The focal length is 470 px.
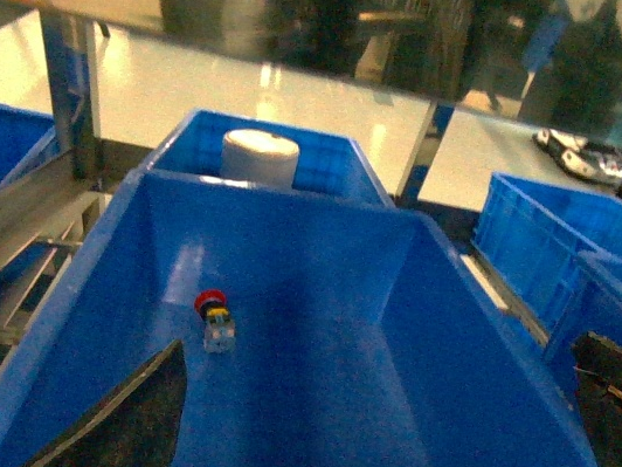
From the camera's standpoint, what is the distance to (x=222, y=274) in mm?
592

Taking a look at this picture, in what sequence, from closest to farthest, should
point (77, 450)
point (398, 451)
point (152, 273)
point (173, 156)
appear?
point (77, 450)
point (398, 451)
point (152, 273)
point (173, 156)

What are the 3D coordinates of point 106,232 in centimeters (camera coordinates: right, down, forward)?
(-16.9, -0.1, 40.0)

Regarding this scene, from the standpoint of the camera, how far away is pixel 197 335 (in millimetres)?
559

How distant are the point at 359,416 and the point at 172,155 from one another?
45.8 centimetres

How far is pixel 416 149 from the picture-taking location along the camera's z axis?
0.954m

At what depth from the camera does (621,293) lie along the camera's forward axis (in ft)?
1.747

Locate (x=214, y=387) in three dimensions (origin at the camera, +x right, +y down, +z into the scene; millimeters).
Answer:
(-102, 164, 495)

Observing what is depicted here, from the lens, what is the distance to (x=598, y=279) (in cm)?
57.1

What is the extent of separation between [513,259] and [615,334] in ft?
1.143

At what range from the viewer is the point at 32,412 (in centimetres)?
25.0

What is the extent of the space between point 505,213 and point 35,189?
0.849 meters

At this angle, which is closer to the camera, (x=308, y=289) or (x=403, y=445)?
(x=403, y=445)

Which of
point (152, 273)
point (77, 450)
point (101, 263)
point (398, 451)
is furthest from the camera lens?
point (152, 273)

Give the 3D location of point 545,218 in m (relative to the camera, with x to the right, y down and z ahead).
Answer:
(0.404, -0.026, 0.796)

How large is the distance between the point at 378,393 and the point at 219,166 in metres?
0.589

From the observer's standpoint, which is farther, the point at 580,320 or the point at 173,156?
the point at 173,156

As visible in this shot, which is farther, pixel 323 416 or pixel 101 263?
pixel 323 416

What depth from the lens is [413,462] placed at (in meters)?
0.459

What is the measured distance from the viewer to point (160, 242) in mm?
566

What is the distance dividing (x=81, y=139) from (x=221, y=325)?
1.853ft

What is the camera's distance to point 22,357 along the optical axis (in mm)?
263

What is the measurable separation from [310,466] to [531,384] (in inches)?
8.74
